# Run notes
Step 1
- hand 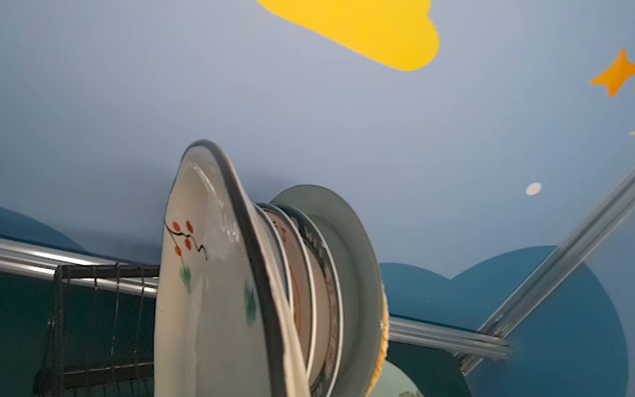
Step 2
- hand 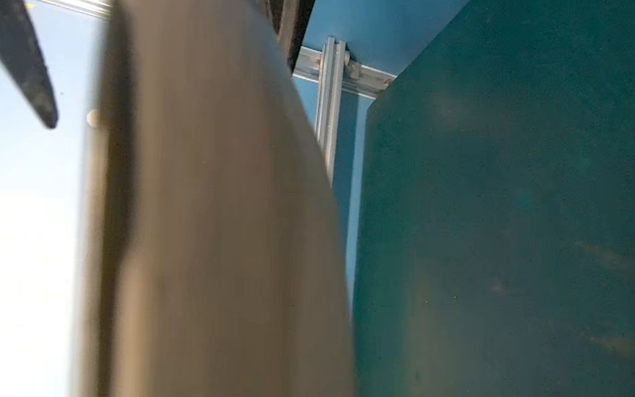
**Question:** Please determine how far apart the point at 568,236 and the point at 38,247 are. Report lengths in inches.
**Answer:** About 21.8 inches.

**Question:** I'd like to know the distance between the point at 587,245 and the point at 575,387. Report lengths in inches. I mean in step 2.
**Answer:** About 3.3 inches.

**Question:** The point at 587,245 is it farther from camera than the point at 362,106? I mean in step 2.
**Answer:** No.

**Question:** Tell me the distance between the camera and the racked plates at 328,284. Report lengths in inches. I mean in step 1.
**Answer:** About 13.7 inches.

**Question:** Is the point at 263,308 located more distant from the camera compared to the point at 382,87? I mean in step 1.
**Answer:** No.

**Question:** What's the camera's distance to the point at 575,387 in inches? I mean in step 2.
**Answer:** About 10.8 inches.

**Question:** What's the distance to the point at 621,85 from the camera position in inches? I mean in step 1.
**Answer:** About 25.3 inches.

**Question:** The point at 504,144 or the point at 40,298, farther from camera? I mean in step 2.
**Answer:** The point at 40,298.

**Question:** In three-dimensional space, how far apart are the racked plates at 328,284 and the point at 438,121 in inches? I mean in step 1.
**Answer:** About 13.9 inches.

